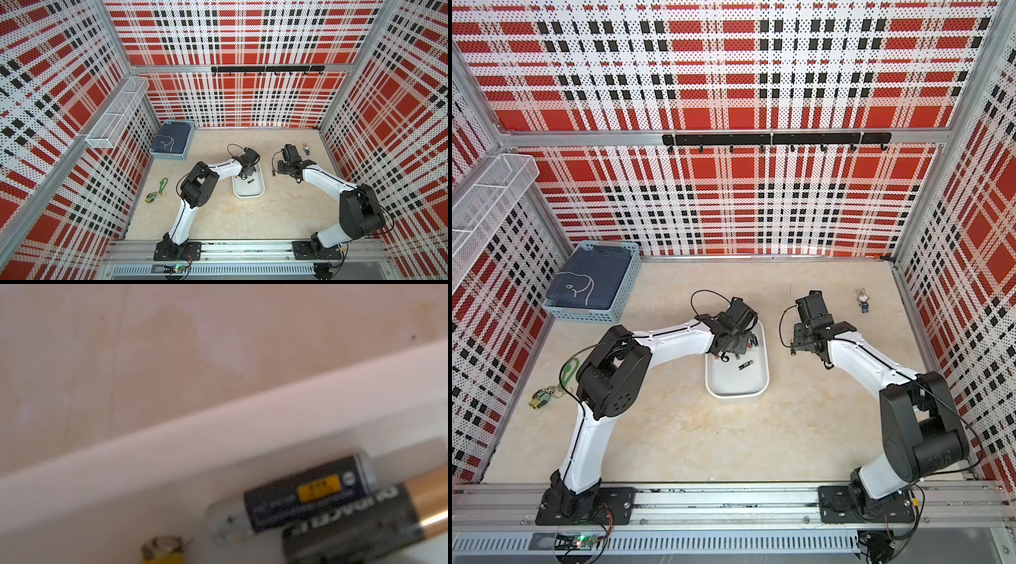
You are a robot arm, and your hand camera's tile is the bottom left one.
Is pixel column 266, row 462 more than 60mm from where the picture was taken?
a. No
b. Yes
b

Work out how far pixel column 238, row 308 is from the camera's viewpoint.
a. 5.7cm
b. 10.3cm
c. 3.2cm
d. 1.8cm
b

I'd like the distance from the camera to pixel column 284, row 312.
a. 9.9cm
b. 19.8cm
a

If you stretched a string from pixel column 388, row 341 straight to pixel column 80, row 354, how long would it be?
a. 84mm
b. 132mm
a

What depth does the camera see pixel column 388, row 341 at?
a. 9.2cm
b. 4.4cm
a

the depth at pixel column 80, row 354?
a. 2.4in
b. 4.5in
b

